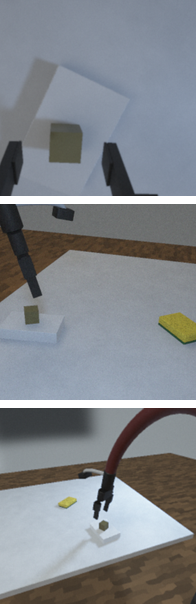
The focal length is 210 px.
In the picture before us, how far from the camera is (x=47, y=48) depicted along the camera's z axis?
26.0 centimetres

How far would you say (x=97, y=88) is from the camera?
0.824ft

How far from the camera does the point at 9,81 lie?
0.257 m

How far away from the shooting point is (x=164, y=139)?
30.8 centimetres

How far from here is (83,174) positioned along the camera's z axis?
0.263m

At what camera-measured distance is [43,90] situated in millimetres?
267

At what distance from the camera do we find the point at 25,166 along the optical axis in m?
0.248

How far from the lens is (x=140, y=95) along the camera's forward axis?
0.960ft

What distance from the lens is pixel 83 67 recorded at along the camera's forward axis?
273mm
